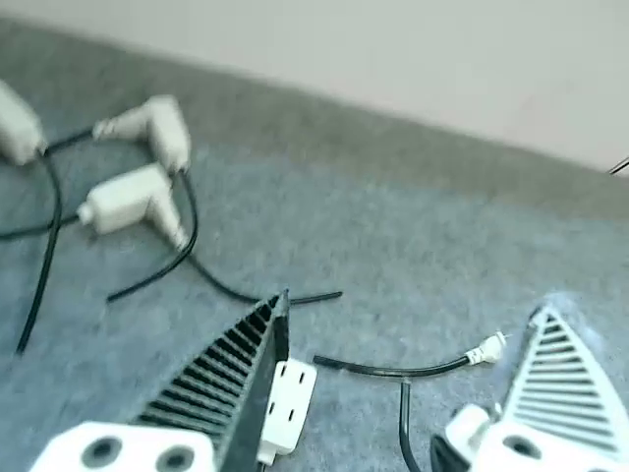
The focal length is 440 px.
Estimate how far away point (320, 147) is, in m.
0.420
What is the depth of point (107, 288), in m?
0.276
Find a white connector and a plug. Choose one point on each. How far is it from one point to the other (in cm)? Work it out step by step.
White connector: pixel (136, 196), depth: about 29.0 cm
Plug: pixel (489, 349), depth: about 34.7 cm
Difference in the image plane: about 27.7 cm
Depth difference = 34.7 - 29.0 = 5.7 cm
Distance = sqrt(difference in the image plane^2 + depth difference^2) = sqrt(27.7^2 + 5.7^2) = 28.3 cm
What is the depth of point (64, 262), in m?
0.276
